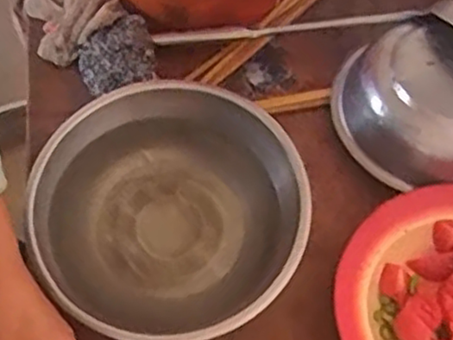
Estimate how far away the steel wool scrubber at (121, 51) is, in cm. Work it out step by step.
Edges: (78, 69), (153, 44)
True size ≈ 7.8 cm
Size in pixels = √((153 - 78)² + (69 - 44)²) = 79 px
Focal length ≈ 690 px
Depth = focal length · true size / size in pixels = 690 · 7.8 / 79 = 68.1 cm
